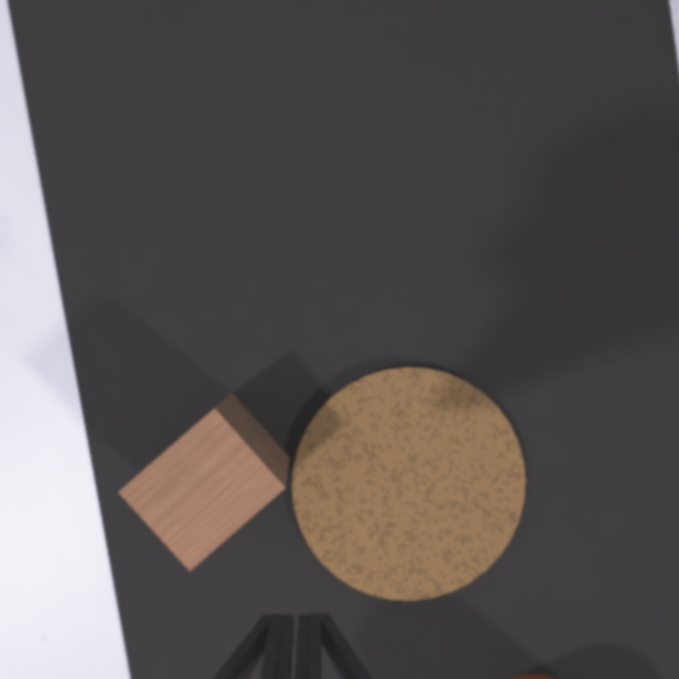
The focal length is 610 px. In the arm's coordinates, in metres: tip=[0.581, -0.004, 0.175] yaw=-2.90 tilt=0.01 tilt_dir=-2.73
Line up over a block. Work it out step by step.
Block: pixel (210, 481)
Where the gripper would land: (301, 497)
Gap right in the picture ≈ -0.027 m
Gap up in the picture ≈ 0.016 m
Picture right, in the arm's axes = (cos(yaw), sin(yaw)) = (cos(-2.90), sin(-2.90)) = (-0.971, -0.239)
Picture up, in the arm's axes = (-sin(yaw), cos(yaw)) = (0.239, -0.971)
Move = gap right · picture right + gap up · picture up = -0.027 · (-0.971, -0.239) + 0.016 · (0.239, -0.971) = (0.030, -0.009) m
New position = tip + move = (0.581, -0.004) + (0.030, -0.009) = (0.611, -0.013) m
Distance to move = √(0.030² + (-0.009)²) = 0.031 m
Lined up before the move (within 0.02 m)? 0.031 ≥ 0.02, so no
